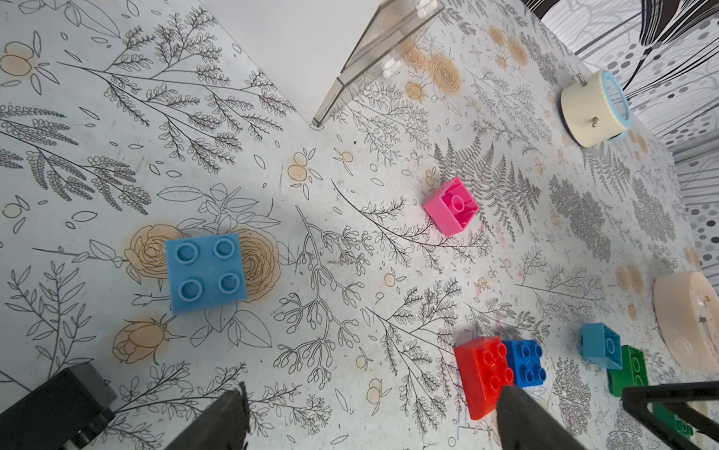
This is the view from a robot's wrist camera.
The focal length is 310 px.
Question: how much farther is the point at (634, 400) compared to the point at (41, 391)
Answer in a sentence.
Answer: The depth of the point at (634, 400) exceeds that of the point at (41, 391) by 10.8 centimetres.

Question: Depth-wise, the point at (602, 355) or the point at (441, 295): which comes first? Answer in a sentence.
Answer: Between the point at (602, 355) and the point at (441, 295), the one more in the foreground is the point at (441, 295).

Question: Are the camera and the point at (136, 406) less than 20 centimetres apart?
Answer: yes

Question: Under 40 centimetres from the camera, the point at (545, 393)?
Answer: yes

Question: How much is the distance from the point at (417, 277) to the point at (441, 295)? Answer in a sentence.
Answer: The straight-line distance between the point at (417, 277) and the point at (441, 295) is 2.5 centimetres.

